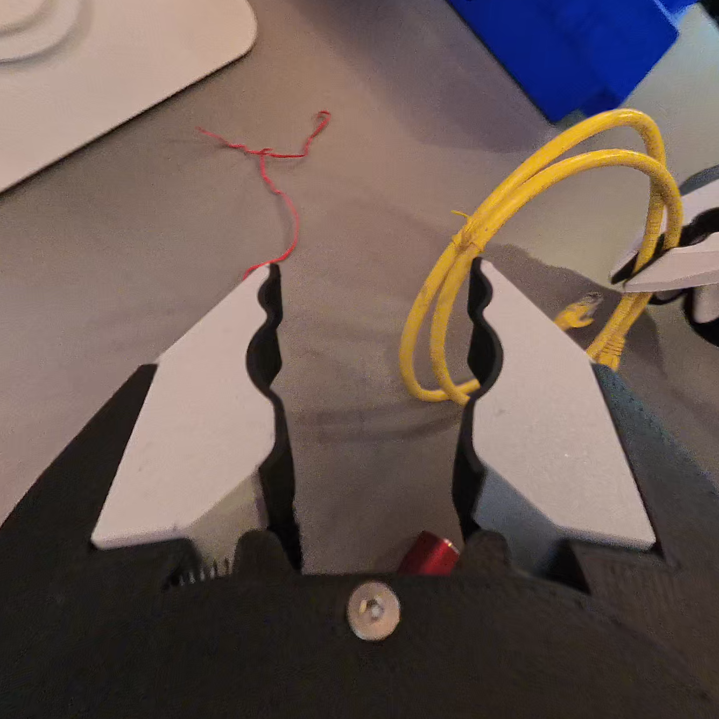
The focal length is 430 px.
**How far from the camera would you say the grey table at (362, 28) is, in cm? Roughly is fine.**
about 27 cm

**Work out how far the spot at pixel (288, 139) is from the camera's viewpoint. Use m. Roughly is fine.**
about 0.24 m

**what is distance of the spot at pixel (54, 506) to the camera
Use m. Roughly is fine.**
about 0.07 m

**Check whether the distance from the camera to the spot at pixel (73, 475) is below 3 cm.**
no

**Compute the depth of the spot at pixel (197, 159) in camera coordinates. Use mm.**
about 218 mm

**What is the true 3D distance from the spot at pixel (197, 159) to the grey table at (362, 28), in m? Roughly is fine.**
about 0.15 m

